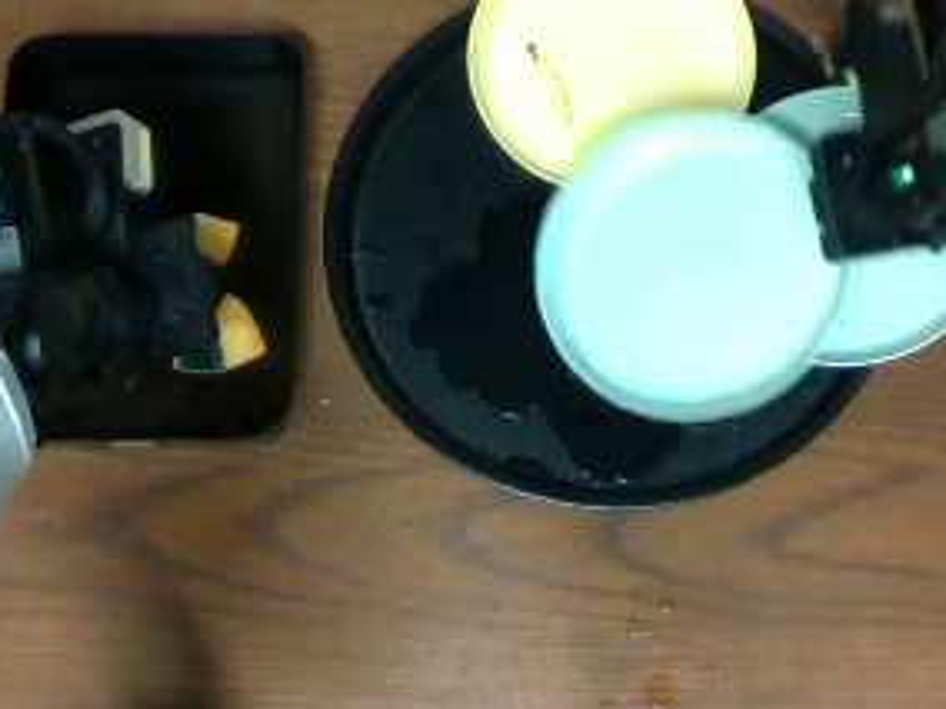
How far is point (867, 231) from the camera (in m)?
0.77
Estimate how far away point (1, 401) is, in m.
0.58
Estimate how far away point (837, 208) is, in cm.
77.1
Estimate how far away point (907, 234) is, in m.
0.77
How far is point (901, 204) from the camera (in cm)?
75.3
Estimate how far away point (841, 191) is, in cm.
77.3
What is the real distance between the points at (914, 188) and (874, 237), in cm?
4.5
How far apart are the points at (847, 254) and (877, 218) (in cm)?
2.6
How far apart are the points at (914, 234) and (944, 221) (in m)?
0.03
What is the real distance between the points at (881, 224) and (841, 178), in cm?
3.2
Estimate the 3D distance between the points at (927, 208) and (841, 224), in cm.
4.9
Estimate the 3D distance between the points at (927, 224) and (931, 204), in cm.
2.0
